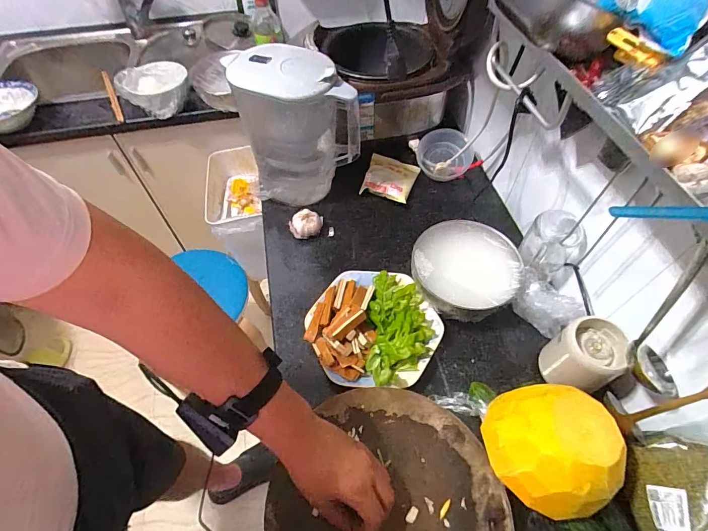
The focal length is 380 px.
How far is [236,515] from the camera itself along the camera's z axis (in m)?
1.156

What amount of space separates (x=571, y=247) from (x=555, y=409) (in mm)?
266

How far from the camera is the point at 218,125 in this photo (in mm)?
1005

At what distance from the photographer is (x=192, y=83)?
92.4cm

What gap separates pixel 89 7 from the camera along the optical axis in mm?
1136

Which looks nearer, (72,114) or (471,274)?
(471,274)

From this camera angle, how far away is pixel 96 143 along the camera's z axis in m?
0.985

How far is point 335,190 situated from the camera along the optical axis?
782 mm

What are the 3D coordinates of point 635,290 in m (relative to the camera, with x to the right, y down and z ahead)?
(0.367, 0.032, 0.496)

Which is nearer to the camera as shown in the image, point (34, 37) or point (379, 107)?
point (379, 107)

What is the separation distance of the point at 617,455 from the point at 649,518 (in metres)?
0.117

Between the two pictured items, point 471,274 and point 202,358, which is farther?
point 471,274

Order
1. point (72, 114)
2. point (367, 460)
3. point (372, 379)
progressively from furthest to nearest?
point (72, 114) > point (372, 379) > point (367, 460)

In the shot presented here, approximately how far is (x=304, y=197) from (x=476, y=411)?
500mm

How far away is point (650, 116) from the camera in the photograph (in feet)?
1.016

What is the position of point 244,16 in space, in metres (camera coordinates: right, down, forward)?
(-0.333, -0.757, 1.157)

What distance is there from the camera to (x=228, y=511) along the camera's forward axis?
1.160m

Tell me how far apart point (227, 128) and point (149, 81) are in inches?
7.82

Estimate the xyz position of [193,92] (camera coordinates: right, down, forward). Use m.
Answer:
(-0.392, -0.421, 0.927)

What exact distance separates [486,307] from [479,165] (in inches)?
15.04

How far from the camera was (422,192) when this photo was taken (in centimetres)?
81.7

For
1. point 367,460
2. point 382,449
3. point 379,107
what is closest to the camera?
point 367,460

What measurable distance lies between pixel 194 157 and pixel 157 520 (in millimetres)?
1077
